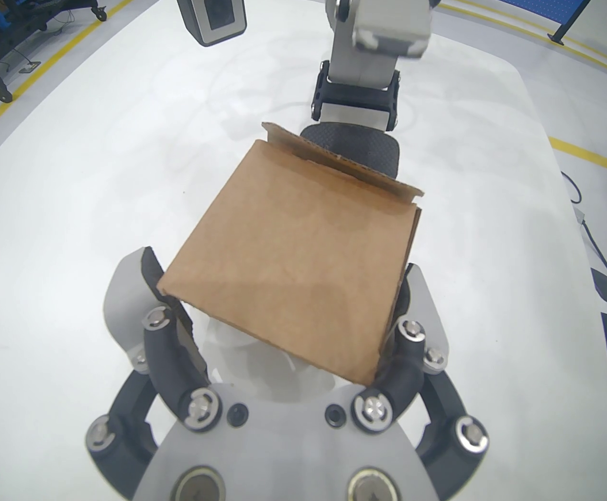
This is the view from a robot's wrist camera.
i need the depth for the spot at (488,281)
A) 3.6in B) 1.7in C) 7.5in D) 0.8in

C

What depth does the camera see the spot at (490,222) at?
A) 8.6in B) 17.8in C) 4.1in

A

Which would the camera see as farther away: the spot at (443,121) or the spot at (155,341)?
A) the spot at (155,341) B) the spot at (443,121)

B

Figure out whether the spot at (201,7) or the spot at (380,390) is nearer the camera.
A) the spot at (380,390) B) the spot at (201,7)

A

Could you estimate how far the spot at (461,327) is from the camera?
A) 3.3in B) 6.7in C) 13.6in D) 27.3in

B

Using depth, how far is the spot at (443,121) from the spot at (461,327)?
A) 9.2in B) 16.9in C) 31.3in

A

